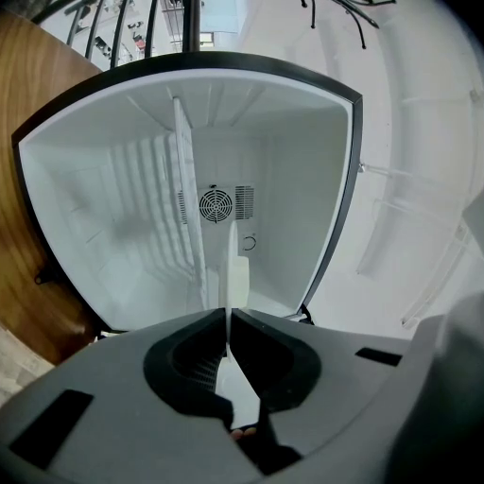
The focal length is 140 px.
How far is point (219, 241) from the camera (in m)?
0.428
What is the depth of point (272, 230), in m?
0.381
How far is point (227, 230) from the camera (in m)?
0.415
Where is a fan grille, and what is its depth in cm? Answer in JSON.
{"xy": [216, 202], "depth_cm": 37.3}
